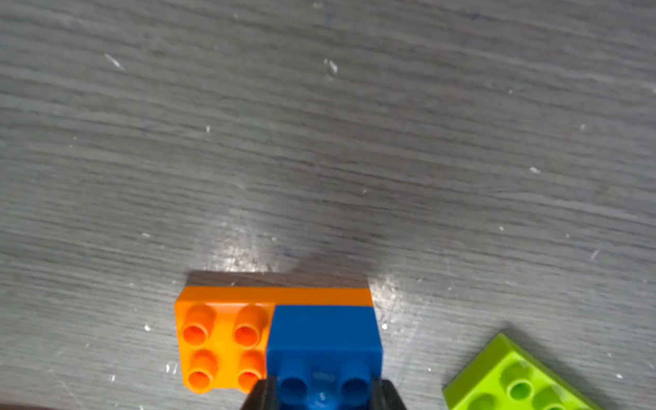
[INFO] pixel of the orange base brick: (222,346)
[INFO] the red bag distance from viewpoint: No red bag visible
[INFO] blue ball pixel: Not visible
[INFO] pixel of the blue square brick: (324,340)
